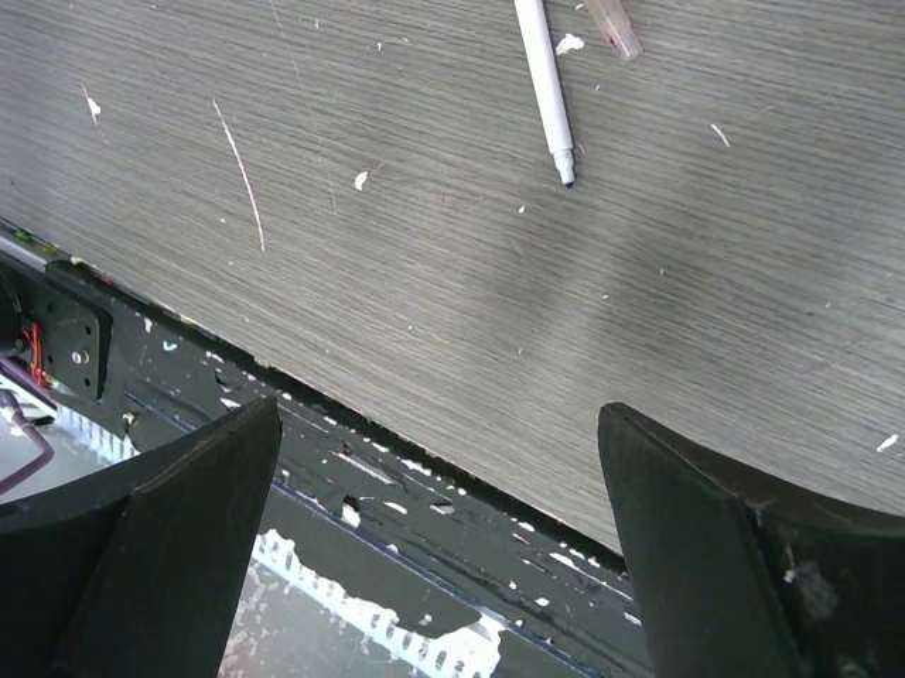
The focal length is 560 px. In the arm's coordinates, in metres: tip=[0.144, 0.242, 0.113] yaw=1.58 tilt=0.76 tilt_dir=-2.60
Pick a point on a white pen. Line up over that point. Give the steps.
White pen: pixel (547, 92)
Going straight down, the gripper lands at: (545, 335)
Offset right in the picture ≈ 0.001 m
Offset up in the picture ≈ 0.096 m
Picture right, in the arm's axes = (cos(yaw), sin(yaw)) = (cos(1.58), sin(1.58)) = (-0.009, 1.000)
Picture up, in the arm's axes = (-sin(yaw), cos(yaw)) = (-1.000, -0.009)
Move = offset right * picture right + offset up * picture up = 0.001 * (-0.009, 1.000) + 0.096 * (-1.000, -0.009) = (-0.096, 0.000) m
New position = tip + move = (0.144, 0.242) + (-0.096, 0.000) = (0.048, 0.242) m
Length of the move = sqrt((-0.096)^2 + 0.000^2) = 0.096 m
Lined up before moving (within 0.02 m)? 0.096 >= 0.02, so no
